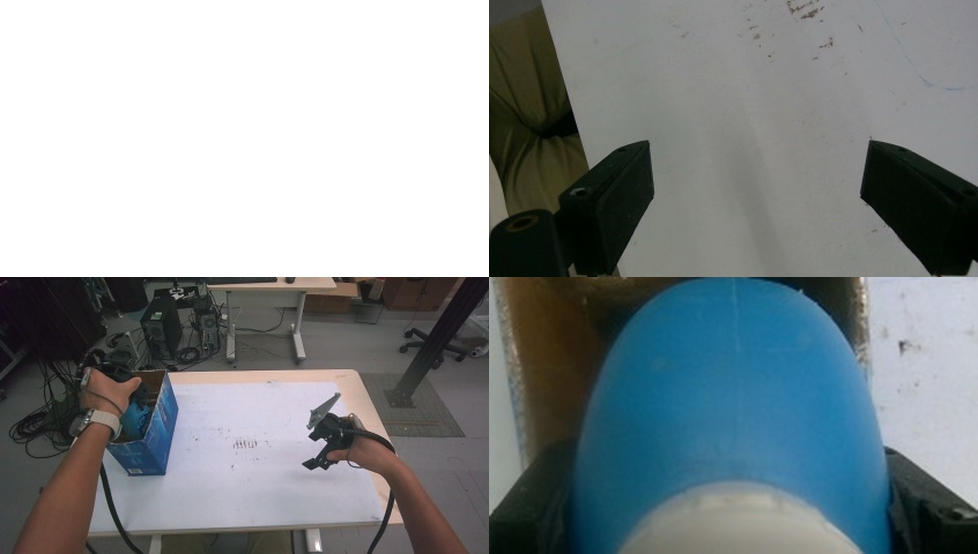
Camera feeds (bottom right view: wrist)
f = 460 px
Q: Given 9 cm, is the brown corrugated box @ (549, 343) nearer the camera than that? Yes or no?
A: no
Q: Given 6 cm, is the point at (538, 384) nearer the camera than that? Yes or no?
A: no
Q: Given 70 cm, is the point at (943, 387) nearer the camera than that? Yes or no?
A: yes
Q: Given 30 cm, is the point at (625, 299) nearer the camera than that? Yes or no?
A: yes
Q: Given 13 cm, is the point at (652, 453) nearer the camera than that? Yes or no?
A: yes
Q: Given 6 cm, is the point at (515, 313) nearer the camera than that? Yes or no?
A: no
